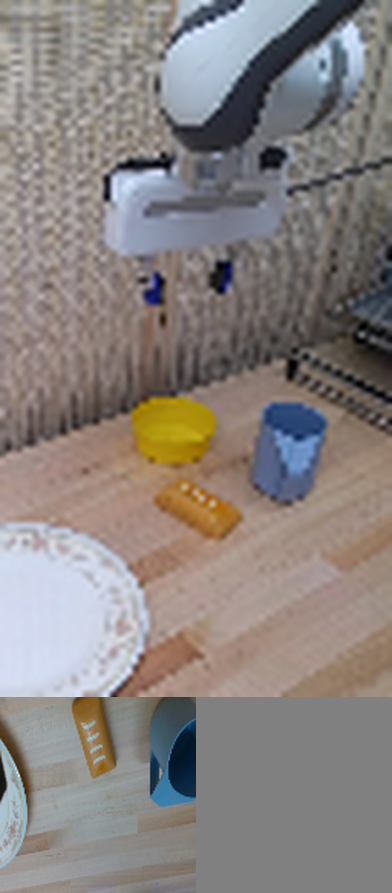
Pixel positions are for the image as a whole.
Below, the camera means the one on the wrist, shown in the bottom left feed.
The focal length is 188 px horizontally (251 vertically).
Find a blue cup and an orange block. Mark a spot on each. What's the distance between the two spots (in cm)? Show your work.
Blue cup: pixel (175, 754), depth: about 31.9 cm
Orange block: pixel (95, 739), depth: about 29.4 cm
Difference in the image plane: about 13.4 cm
Depth difference = 31.9 - 29.4 = 2.5 cm
Straight-line distance = sqrt(difference in the image plane^2 + depth difference^2) = sqrt(13.4^2 + 2.5^2) = 13.6 cm
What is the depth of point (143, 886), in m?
0.439
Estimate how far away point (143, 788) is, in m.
0.352
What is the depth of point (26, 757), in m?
0.329
